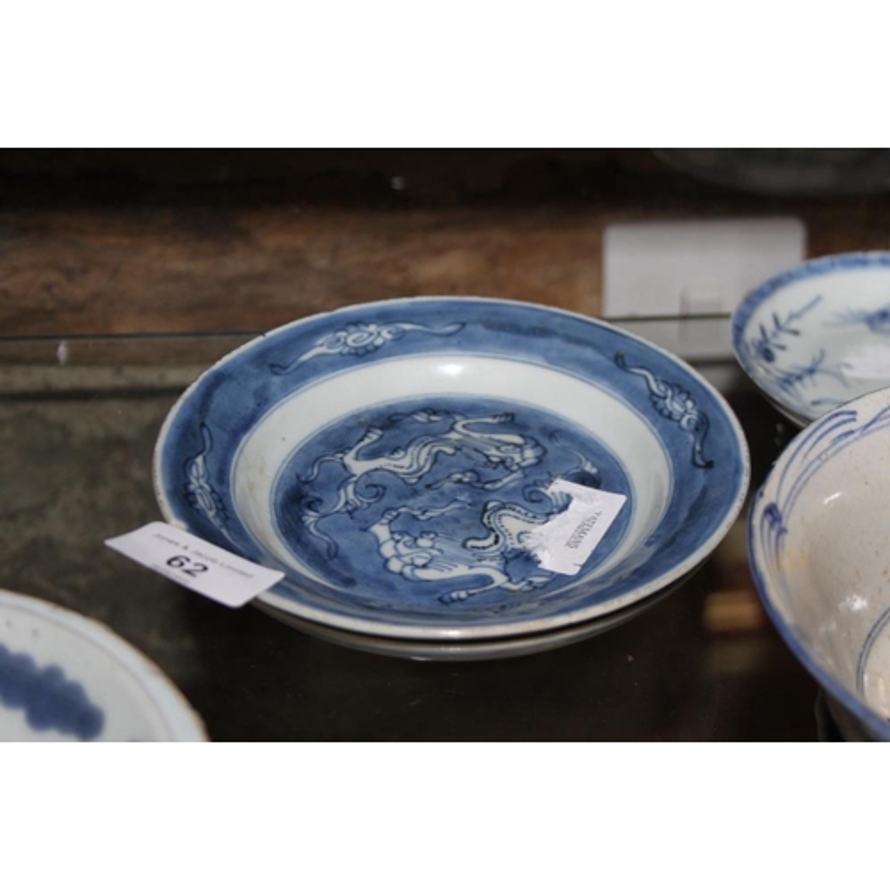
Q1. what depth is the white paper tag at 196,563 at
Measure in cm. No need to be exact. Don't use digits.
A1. forty-nine centimetres

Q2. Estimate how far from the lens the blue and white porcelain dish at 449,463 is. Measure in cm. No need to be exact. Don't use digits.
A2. fifty-eight centimetres

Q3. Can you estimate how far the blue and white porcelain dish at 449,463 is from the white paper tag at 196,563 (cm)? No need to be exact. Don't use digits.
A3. twelve centimetres

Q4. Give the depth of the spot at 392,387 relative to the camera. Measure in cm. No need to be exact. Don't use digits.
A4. sixty centimetres

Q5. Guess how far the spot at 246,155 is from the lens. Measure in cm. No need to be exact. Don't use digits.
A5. sixty-two centimetres

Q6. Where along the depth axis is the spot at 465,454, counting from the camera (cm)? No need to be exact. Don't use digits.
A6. fifty-eight centimetres

